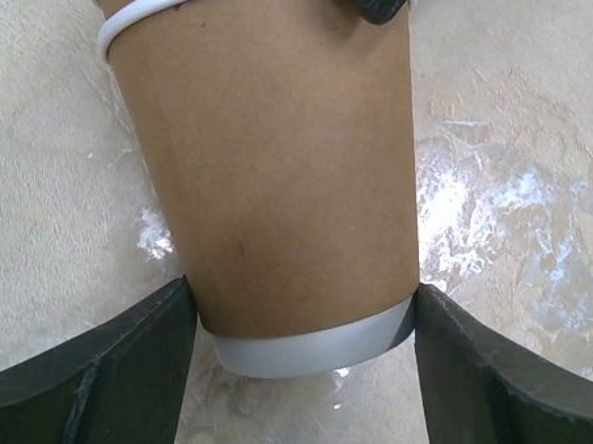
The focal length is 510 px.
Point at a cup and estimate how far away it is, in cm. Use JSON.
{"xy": [267, 97], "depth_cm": 10.9}
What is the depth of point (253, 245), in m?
0.118
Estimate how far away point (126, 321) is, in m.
0.109
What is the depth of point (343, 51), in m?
0.113
